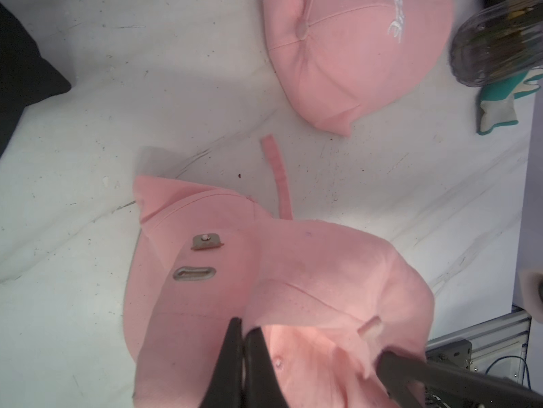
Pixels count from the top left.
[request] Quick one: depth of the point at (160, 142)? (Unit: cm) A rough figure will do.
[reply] 24 centimetres
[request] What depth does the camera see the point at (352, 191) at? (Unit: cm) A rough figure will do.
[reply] 35 centimetres
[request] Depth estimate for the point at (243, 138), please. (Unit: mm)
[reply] 277 millimetres
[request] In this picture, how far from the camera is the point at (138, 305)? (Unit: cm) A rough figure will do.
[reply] 25 centimetres
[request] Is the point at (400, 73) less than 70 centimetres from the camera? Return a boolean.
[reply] true
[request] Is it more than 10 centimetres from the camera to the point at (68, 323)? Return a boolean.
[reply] true
